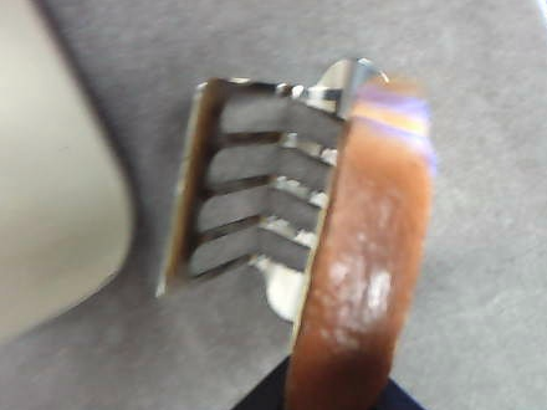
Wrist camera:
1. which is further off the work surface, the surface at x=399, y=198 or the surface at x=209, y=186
the surface at x=399, y=198
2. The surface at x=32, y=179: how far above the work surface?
6.7 cm
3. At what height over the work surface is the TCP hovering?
12.7 cm
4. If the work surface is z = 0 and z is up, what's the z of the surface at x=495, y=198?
0.0 cm
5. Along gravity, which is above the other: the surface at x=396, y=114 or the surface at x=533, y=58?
the surface at x=396, y=114
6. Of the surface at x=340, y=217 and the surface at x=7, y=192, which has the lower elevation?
the surface at x=7, y=192
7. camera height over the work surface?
23.2 cm
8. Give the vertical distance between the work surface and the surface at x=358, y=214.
15.0 cm
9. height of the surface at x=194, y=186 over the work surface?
5.0 cm
